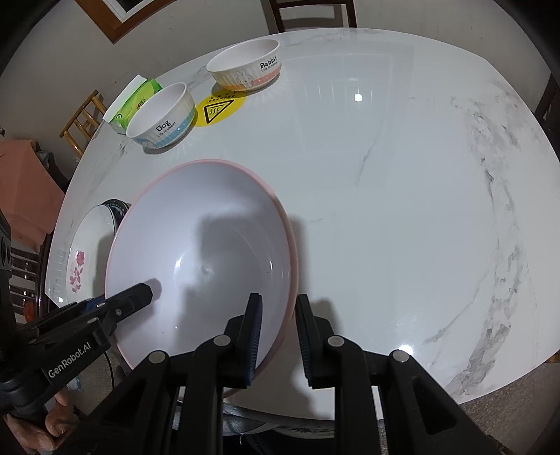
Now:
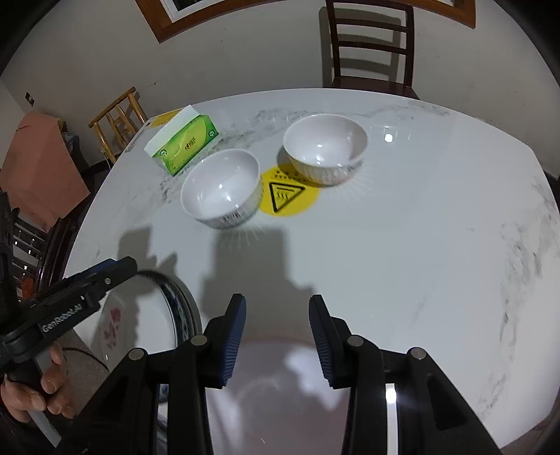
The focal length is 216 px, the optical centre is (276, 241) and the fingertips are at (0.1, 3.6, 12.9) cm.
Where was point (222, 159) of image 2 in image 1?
[159, 95]
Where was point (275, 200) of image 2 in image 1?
[208, 115]
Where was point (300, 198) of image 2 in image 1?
[229, 107]
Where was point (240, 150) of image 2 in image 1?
[174, 84]
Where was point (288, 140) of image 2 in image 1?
[212, 65]
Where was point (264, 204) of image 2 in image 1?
[199, 121]
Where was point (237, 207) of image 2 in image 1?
[165, 115]
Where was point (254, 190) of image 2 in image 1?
[180, 100]
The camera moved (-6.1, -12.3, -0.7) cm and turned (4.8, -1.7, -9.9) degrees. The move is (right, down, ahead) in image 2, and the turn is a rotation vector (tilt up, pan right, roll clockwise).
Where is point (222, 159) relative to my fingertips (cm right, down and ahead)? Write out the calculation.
Same point in image 1: (159, 95)
Lens distortion: too large to triangulate
Depth ≈ 28.7 cm
Right of the camera ≈ -7.7 cm
Down from the camera ≈ -11.8 cm
From the fingertips = (right, down, depth) − fingertips = (-7.7, -11.8, 28.7) − (0.1, 3.6, 12.9) = (-7.8, -15.4, 15.8) cm
Between the fingers? no
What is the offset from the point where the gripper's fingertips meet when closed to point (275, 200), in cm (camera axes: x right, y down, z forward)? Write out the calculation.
Same point in image 1: (208, 115)
Lens distortion: too large to triangulate
Depth ≈ 30.0 cm
Right of the camera ≈ -0.1 cm
Down from the camera ≈ -5.9 cm
From the fingertips = (right, down, depth) − fingertips = (-0.1, -5.9, 30.0) − (0.1, 3.6, 12.9) = (-0.2, -9.5, 17.1) cm
Between the fingers? no
